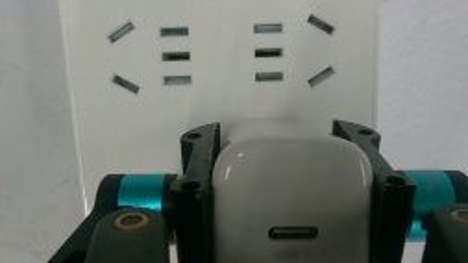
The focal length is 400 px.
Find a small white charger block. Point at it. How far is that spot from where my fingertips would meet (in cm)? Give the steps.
Where the fingertips would meet: at (275, 202), depth ≈ 11.2 cm
Small white charger block: at (291, 173), depth ≈ 6.2 cm
Ahead = object depth - fingertip depth = 6.2 - 11.2 = -5.0 cm
Right of the fingertips ≈ -0.1 cm
Down from the fingertips ≈ -0.7 cm
Distance = √(ahead² + right² + down²) = √((-5.0)² + (-0.1)² + (-0.7)²) = 5.0 cm
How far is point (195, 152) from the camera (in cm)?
7.8
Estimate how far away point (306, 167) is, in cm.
6.2
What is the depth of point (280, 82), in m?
0.111
